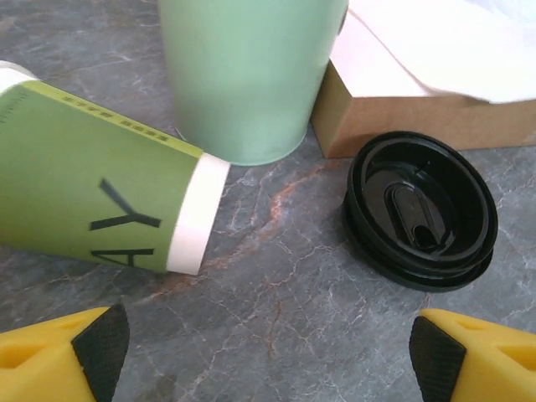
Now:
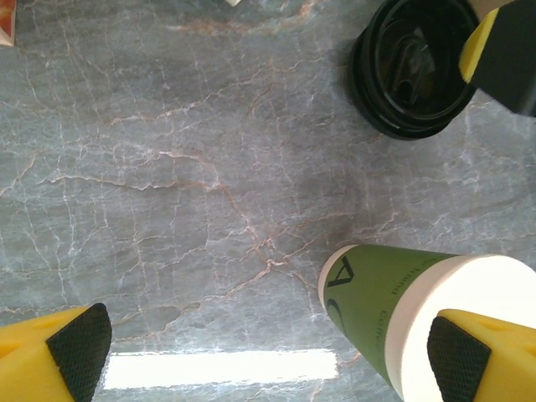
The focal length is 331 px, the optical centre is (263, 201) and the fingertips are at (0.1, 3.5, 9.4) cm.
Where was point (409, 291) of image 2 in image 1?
out of view
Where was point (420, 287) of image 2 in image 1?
out of view
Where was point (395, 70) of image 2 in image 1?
[399, 219]
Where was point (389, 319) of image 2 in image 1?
out of view
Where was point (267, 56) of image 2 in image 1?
[260, 275]
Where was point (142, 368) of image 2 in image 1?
out of view
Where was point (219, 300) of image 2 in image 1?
out of view
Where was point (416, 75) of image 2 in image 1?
[425, 216]
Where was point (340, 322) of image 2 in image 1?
out of view
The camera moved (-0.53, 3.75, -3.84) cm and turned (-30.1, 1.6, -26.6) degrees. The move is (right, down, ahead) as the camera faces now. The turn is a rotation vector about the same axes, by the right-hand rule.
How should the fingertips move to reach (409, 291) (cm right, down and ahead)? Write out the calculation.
Match in image 1: out of view, so can't triangulate
Depth by eye ≈ 14.6 cm
Right of the camera = (x − centre x) × depth / focal length = (409 − 263) × 14.6 / 331 = 6.4 cm
Down from the camera = (y − centre y) × depth / focal length = (291 − 201) × 14.6 / 331 = 4.0 cm
From the fingertips = (right, down, depth) − fingertips = (6.4, 4.0, 14.6) − (0.1, 3.5, 9.4) = (6.3, 0.5, 5.2) cm
Between the fingers? no
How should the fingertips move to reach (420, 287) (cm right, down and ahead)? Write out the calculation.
Match in image 1: out of view, so can't triangulate
Depth by eye ≈ 14.2 cm
Right of the camera = (x − centre x) × depth / focal length = (420 − 263) × 14.2 / 331 = 6.7 cm
Down from the camera = (y − centre y) × depth / focal length = (287 − 201) × 14.2 / 331 = 3.7 cm
From the fingertips = (right, down, depth) − fingertips = (6.7, 3.7, 14.2) − (0.1, 3.5, 9.4) = (6.6, 0.2, 4.8) cm
Between the fingers? no
